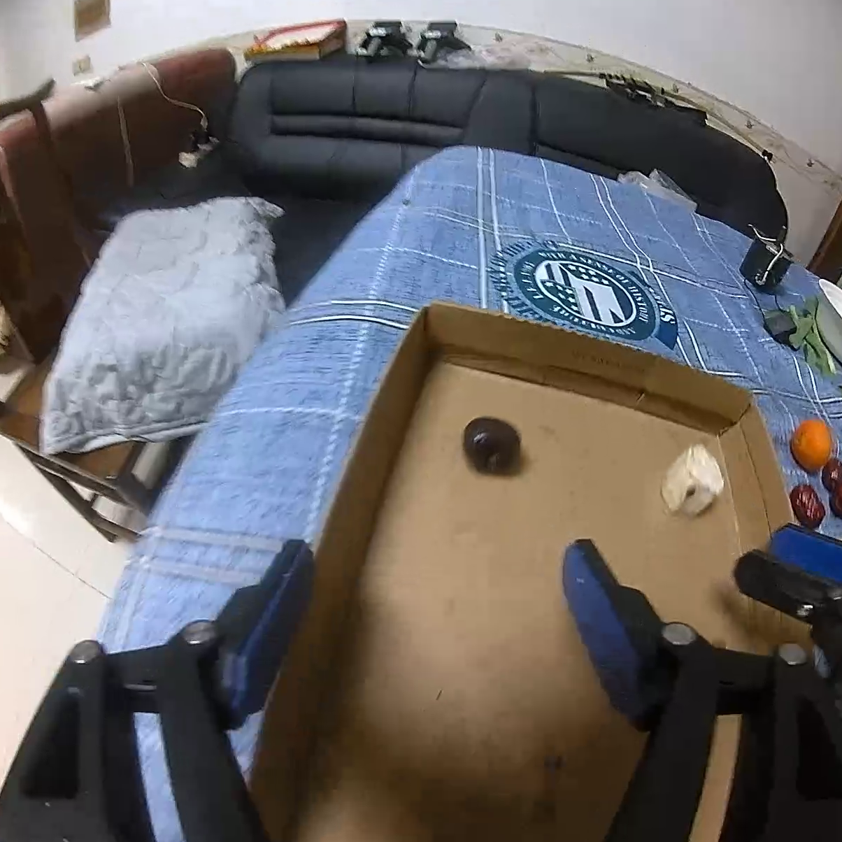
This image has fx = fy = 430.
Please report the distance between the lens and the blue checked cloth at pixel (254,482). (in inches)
Approximately 7 inches.
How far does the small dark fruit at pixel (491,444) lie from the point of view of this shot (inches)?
I'd estimate 7 inches.
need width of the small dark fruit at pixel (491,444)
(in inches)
roughly 1 inch
